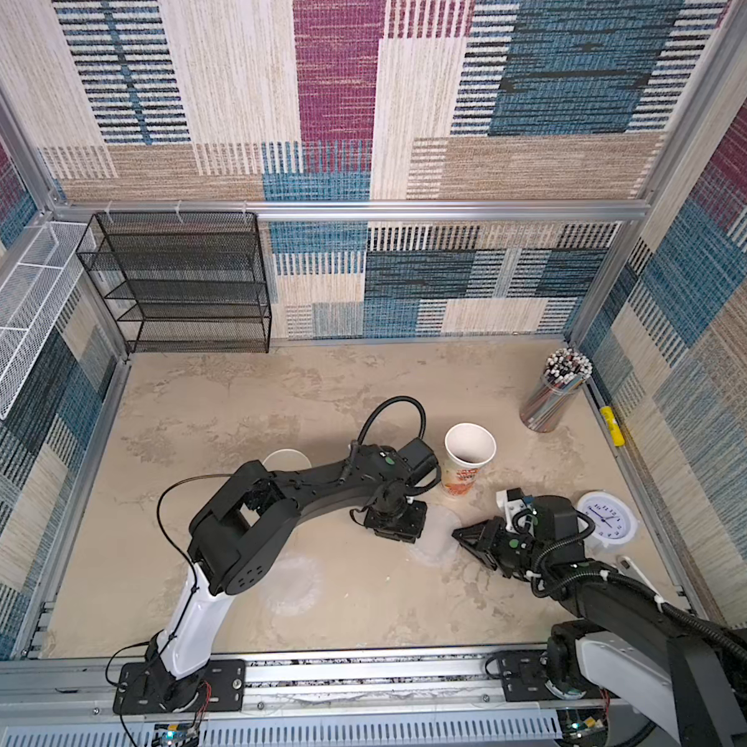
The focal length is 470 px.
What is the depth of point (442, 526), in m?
0.91
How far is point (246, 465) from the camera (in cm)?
55.0
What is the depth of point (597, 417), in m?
1.10
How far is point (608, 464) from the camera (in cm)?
101.3
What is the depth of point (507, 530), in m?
0.81
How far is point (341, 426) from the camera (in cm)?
106.8
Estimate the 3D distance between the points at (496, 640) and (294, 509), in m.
0.51
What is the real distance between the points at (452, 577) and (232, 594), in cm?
48.8
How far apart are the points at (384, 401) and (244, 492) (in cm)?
37.1
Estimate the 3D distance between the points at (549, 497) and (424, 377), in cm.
48.0
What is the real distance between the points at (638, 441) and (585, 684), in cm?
55.5
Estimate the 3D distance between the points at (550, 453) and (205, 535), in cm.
78.3
